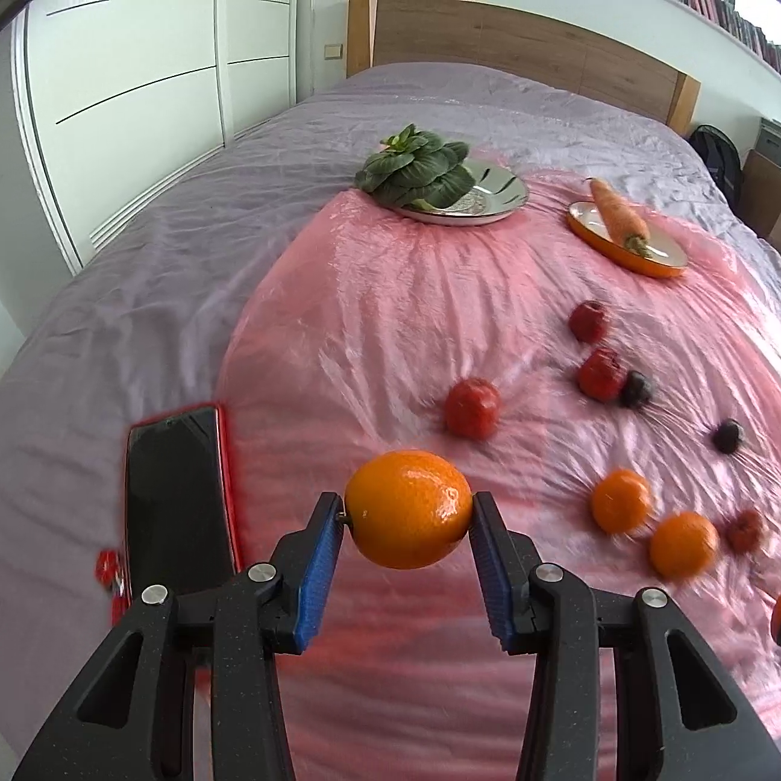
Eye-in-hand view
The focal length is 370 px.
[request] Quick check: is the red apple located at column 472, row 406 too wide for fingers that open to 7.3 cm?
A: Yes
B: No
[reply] B
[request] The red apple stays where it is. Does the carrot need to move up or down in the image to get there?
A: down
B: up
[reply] A
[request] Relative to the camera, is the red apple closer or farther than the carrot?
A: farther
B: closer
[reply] B
